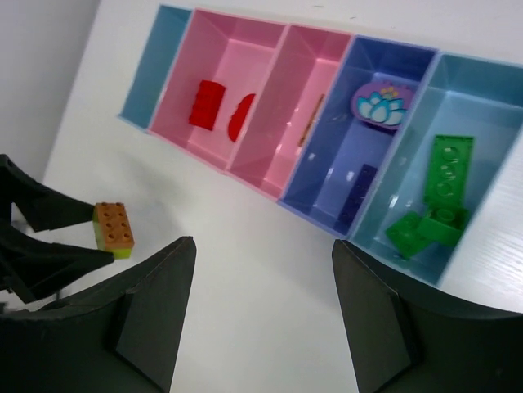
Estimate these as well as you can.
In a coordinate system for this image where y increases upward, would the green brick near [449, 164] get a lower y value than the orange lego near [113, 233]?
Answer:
no
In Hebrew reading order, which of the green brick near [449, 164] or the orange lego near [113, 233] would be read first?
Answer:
the green brick
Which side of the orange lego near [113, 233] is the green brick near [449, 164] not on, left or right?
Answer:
left
